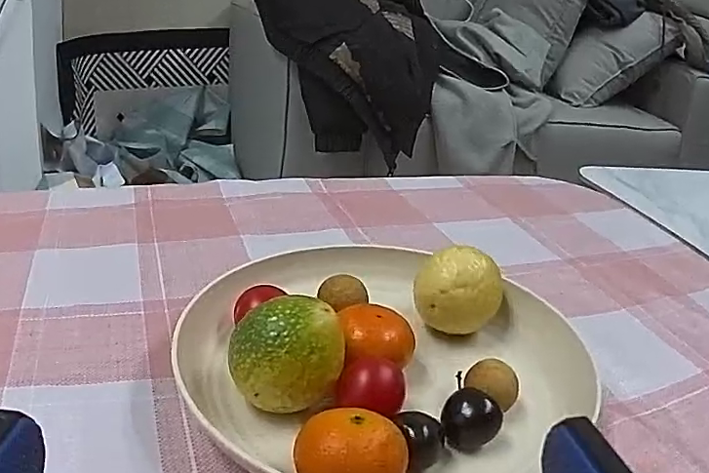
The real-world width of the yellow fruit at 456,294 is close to 5 cm.
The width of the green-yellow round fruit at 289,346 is 5 cm.
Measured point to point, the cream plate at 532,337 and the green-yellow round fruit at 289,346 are 15 cm apart.
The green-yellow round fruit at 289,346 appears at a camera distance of 23 cm.
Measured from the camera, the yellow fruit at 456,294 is 29 cm away.
